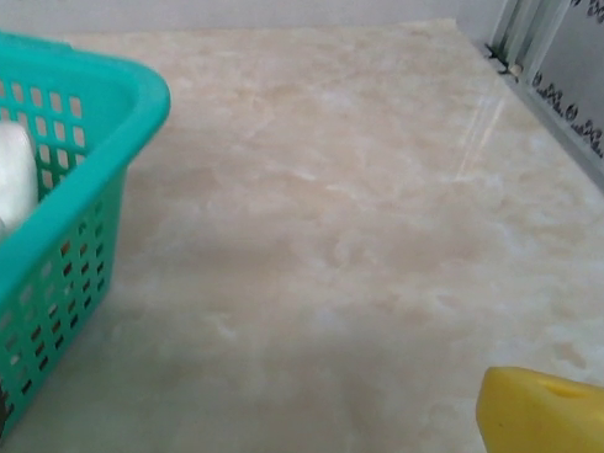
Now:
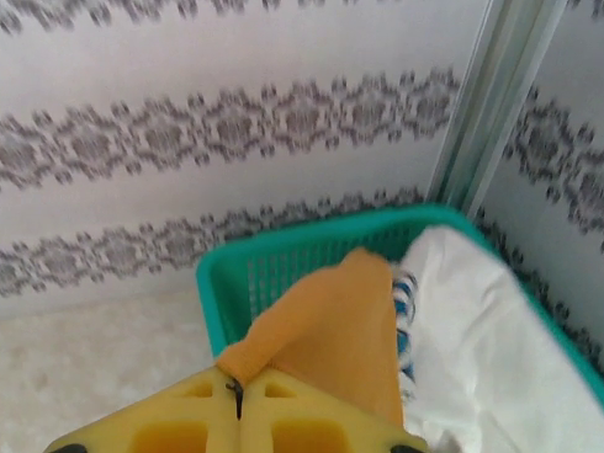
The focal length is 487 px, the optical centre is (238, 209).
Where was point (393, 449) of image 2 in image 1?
on the gripper
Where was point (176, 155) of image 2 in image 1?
out of view
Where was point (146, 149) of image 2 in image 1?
out of view
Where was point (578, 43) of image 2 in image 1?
out of view
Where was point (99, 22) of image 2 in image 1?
out of view
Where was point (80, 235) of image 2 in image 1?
out of view
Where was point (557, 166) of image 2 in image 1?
out of view
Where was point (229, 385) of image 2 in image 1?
on the gripper
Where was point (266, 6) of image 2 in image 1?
out of view
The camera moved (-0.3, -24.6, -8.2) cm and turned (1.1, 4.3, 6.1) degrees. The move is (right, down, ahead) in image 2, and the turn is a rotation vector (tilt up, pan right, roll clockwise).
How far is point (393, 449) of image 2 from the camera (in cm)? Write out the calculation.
Same point in image 1: it moves with the camera, so can't triangulate
Depth: about 6.2 cm
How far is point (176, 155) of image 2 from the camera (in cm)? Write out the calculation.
Same point in image 1: out of view, so can't triangulate
Depth: about 41.9 cm
